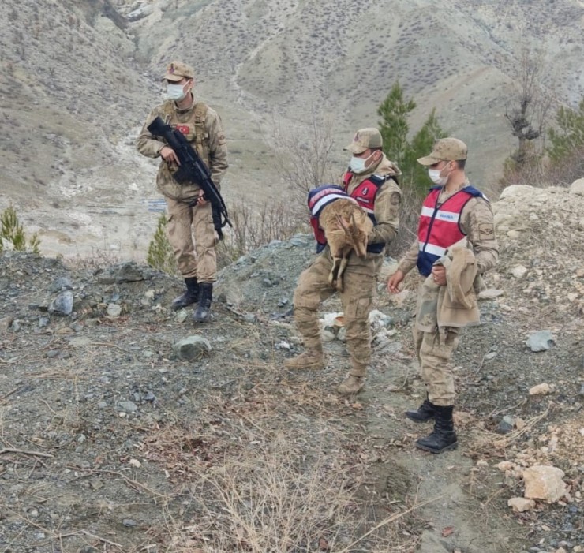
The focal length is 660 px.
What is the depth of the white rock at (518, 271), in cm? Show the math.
Opposite edges: (510, 271), (527, 271)
Real size ≈ 17.8 cm
Size in pixels = 527 − 510 = 17 px
Depth = focal length × real size / size in pixels = 660 × 17.8 / 17 = 691.1 cm
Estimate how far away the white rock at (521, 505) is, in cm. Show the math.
Opposite edges: (507, 503), (535, 505)
Real size ≈ 15.3 cm
Size in pixels = √((535 − 507)² + (505 − 503)²) = 28 px
Depth = focal length × real size / size in pixels = 660 × 15.3 / 28 = 360.6 cm
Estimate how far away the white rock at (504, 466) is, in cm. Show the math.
Opposite edges: (497, 468), (511, 462)
Real size ≈ 9.4 cm
Size in pixels = √((511 − 497)² + (468 − 462)²) = 15 px
Depth = focal length × real size / size in pixels = 660 × 9.4 / 15 = 413.6 cm
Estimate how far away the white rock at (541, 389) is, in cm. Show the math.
Opposite edges: (528, 390), (551, 388)
Real size ≈ 16.1 cm
Size in pixels = √((551 − 528)² + (390 − 388)²) = 23 px
Depth = focal length × real size / size in pixels = 660 × 16.1 / 23 = 462.0 cm
